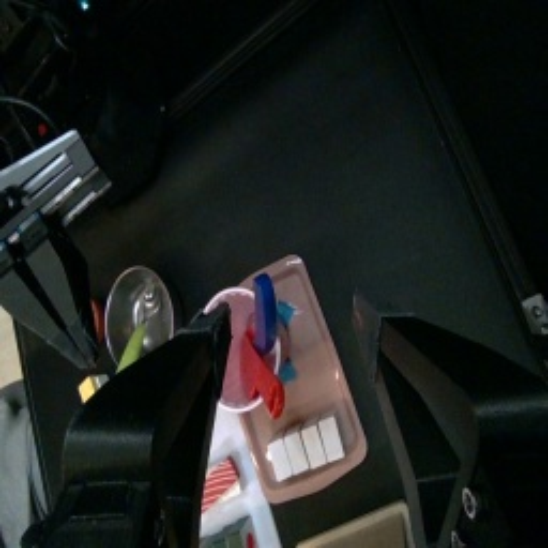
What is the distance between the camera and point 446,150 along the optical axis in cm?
42.1

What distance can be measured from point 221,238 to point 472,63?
360 mm

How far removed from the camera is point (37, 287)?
9.30 inches

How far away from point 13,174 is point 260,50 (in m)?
0.38

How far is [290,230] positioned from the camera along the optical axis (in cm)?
47.6

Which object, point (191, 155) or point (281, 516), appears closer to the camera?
point (281, 516)

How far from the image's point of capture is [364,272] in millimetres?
440

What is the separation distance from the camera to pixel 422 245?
1.380 ft

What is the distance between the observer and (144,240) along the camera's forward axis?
550mm

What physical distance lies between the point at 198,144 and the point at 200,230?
0.344ft

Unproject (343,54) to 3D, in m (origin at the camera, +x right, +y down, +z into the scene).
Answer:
(0.096, -0.232, 0.473)

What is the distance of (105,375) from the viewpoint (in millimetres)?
548

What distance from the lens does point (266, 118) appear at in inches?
19.74

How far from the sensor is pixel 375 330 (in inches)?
4.79

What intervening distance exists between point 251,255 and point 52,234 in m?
0.28

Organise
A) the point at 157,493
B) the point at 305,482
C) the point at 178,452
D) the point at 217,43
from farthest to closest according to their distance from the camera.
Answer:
the point at 217,43
the point at 305,482
the point at 178,452
the point at 157,493

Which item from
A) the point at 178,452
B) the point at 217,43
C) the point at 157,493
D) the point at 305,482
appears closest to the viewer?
the point at 157,493

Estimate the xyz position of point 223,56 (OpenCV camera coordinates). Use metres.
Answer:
(-0.082, -0.256, 0.526)

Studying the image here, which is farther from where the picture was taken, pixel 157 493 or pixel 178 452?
pixel 178 452

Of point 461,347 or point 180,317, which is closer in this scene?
point 461,347

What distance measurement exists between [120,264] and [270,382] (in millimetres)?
372

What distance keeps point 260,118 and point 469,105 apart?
0.912 feet

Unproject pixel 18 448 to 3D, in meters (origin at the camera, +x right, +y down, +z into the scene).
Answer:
(-0.627, 0.319, 0.809)
